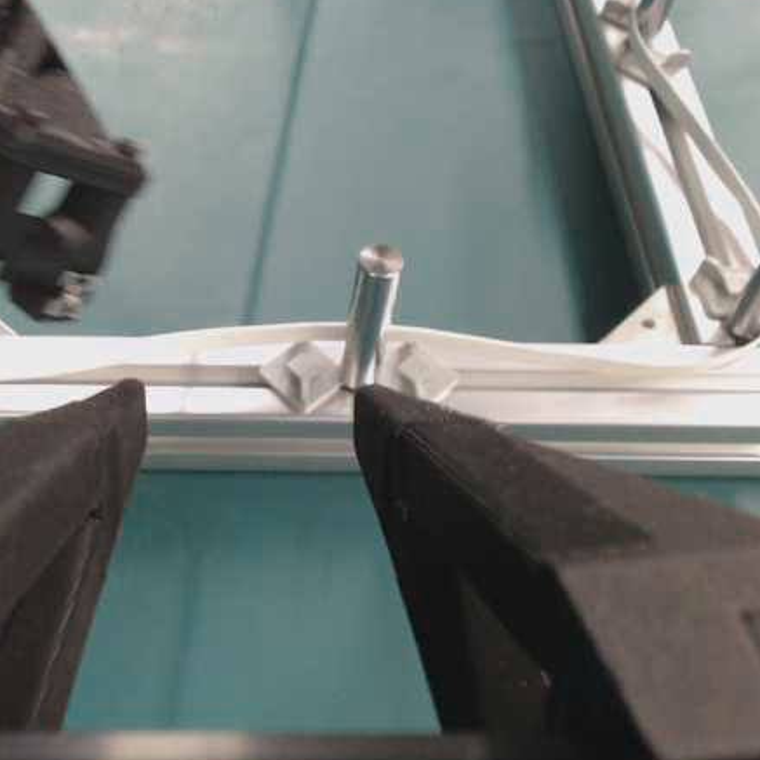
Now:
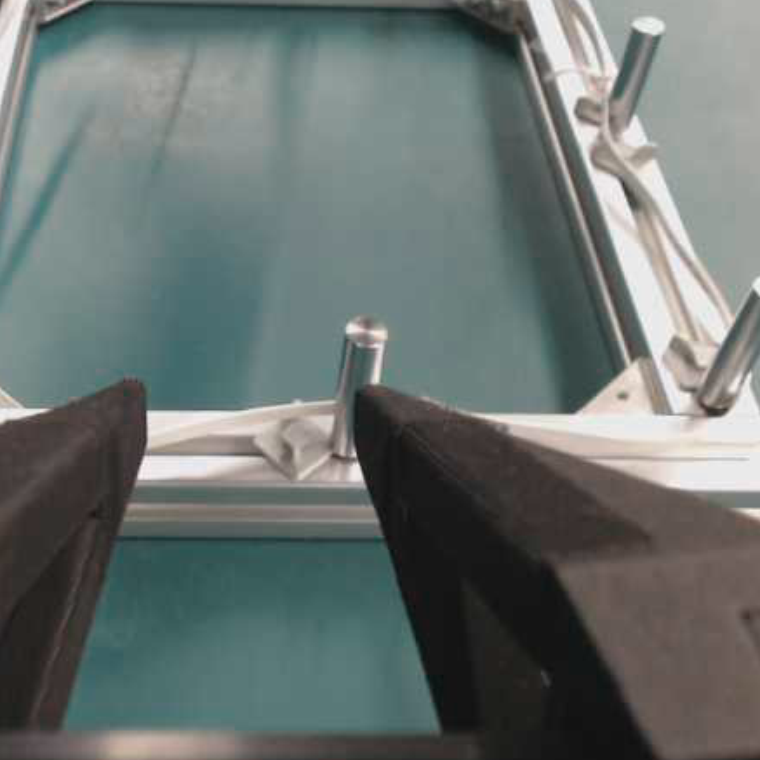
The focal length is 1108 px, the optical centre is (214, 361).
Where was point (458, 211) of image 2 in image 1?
[476, 121]
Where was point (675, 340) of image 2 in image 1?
[705, 264]
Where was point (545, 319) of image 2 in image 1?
[566, 238]
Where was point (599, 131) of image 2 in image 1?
[627, 35]
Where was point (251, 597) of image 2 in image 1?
[256, 533]
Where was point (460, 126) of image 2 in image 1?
[479, 28]
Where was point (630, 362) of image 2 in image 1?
[656, 287]
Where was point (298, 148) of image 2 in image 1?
[307, 52]
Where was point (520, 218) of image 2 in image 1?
[542, 129]
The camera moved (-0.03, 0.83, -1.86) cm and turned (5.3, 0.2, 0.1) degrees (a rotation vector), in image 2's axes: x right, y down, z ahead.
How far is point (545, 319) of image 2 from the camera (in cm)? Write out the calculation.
Same point in image 1: (566, 238)
Lens distortion: small
Corrected for the turn = (566, 238) rotated by (-5.3, -0.2, -0.1) degrees = (560, 340)
Shift in y = 340 - 319 = 21 px
Pixels from centre = 340 - 361 = -21 px
Depth = (focal length · move down - pixels from centre · move ahead) / shift = (1108 · 0.83 - (-21) · (-1.86)) / 21 = (919.64 - 39.06) / 21 = 880.58 / 21 = 41.9 cm
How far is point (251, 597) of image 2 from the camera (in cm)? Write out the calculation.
Same point in image 1: (256, 533)
Lens distortion: small
Corrected for the turn = (256, 533) rotated by (-5.3, -0.2, -0.1) degrees = (253, 640)
Shift in y = 640 - 597 = 43 px
Pixels from centre = 640 - 361 = 279 px
Depth = (focal length · move down - pixels from centre · move ahead) / shift = (1108 · 0.83 - 279 · (-1.86)) / 43 = (919.64 - (-518.94)) / 43 = 1438.58 / 43 = 33.5 cm
